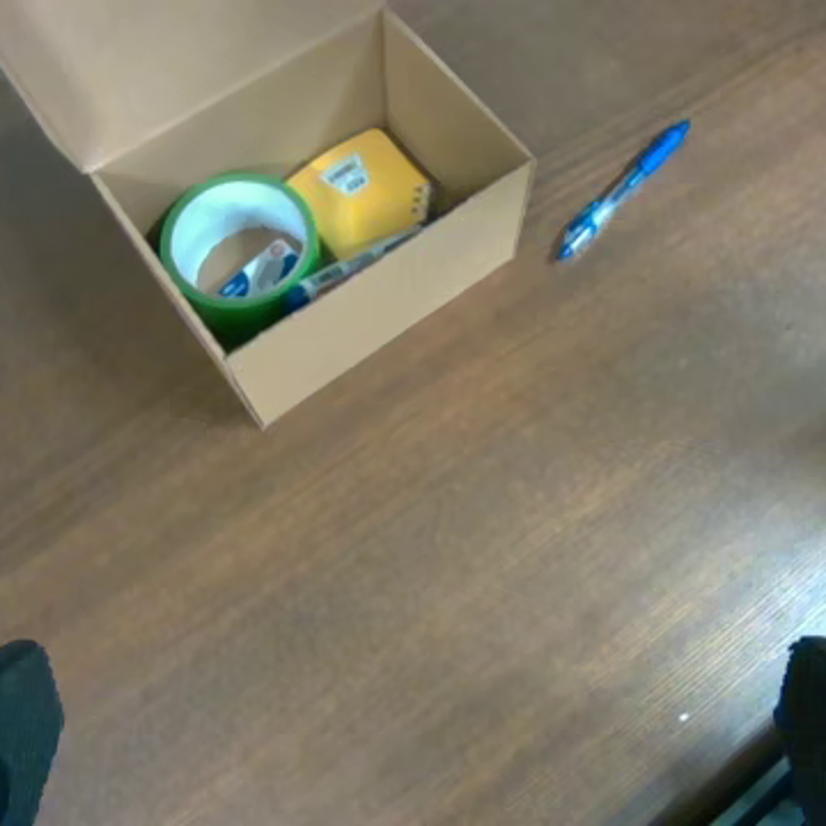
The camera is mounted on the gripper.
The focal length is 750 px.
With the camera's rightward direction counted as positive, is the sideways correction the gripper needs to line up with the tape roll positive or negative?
Negative
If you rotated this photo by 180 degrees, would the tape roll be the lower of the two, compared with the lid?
No
